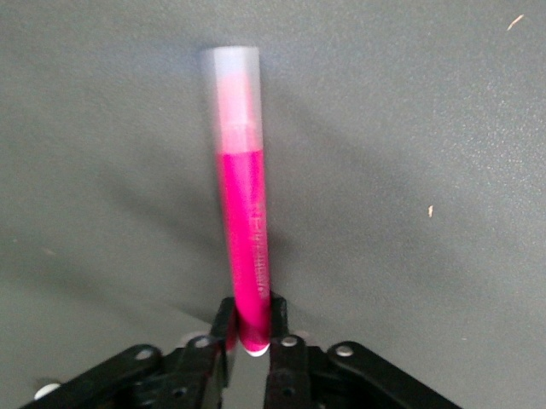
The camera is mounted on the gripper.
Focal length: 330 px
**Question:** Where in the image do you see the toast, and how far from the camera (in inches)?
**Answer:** Toast not found.

**Question:** Can you see the magenta-pink marker?
**Answer:** Yes.

